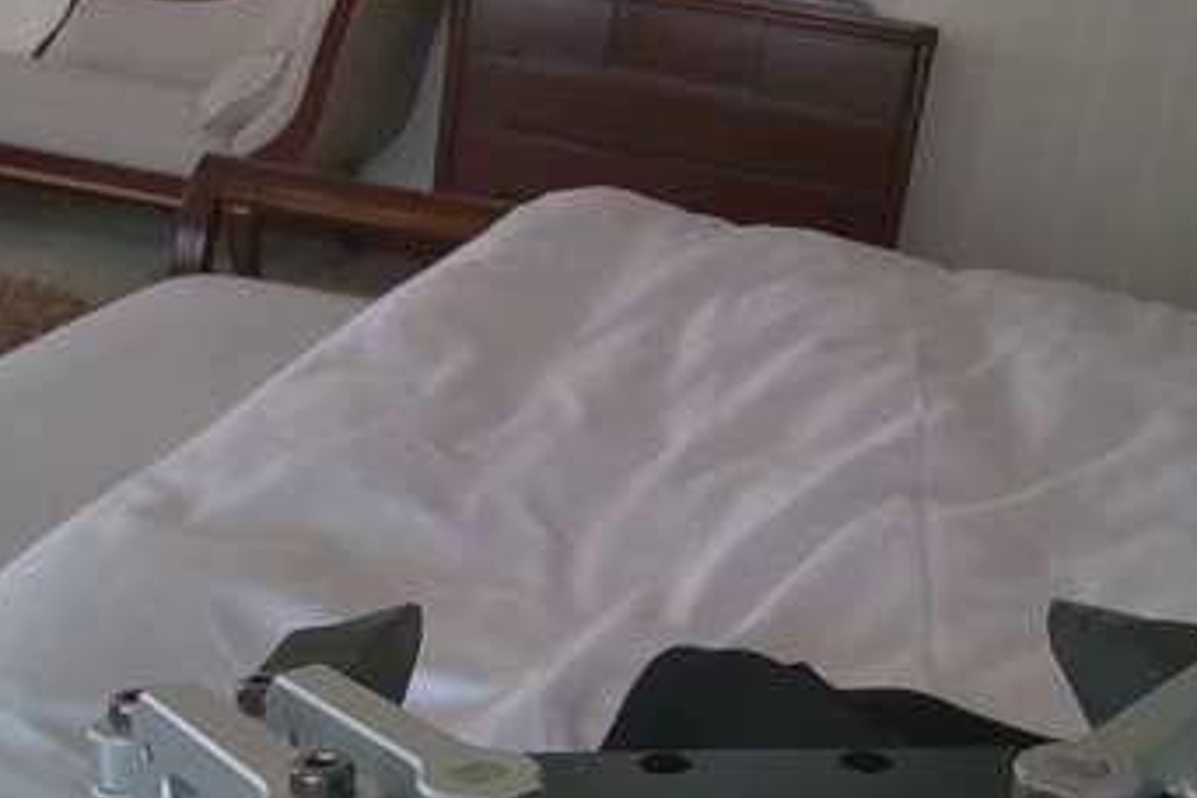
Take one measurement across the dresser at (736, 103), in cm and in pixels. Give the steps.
True span ≈ 111.4 cm
Opposite edges: (449, 70), (919, 124)
Apparent span = sqrt((919 - 449)^2 + (124 - 70)^2) = 473 px
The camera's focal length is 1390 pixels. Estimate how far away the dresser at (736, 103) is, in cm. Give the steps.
Depth = focal length * true span / apparent span = 1390 * 111.4 / 473 = 327.4 cm
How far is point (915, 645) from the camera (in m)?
0.75
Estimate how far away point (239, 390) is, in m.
1.44
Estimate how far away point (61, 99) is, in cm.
330.2
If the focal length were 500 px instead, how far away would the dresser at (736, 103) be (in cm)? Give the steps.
Depth = focal length * true span / apparent span = 500 * 111.4 / 473 = 117.8 cm
